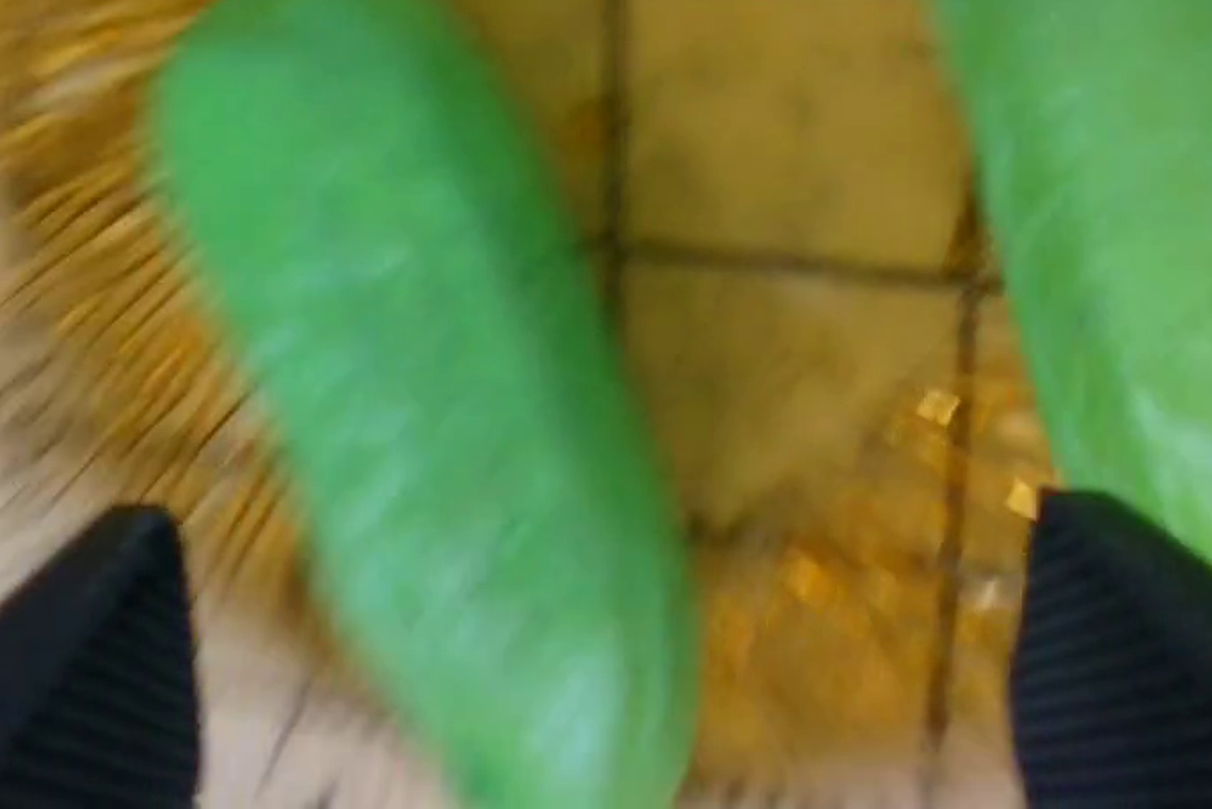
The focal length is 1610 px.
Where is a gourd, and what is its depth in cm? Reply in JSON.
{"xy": [388, 260], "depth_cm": 18.5}
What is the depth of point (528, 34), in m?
0.220
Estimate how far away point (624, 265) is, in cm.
22.4
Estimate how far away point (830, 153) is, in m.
0.212
